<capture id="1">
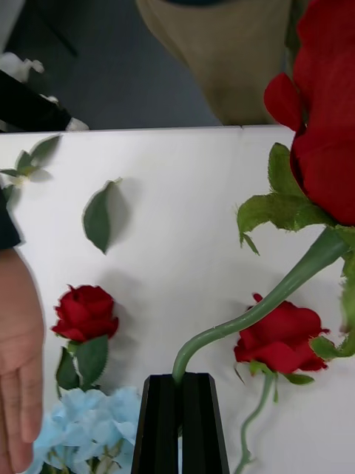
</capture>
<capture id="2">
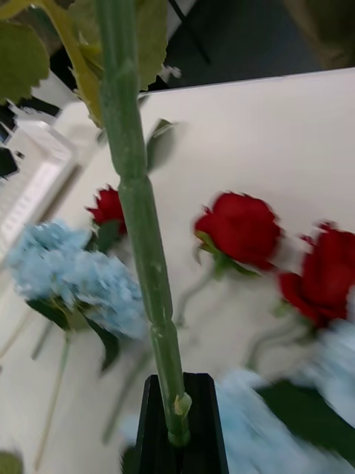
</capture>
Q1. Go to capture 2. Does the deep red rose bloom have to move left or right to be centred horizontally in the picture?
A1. left

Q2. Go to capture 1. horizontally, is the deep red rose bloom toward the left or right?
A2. left

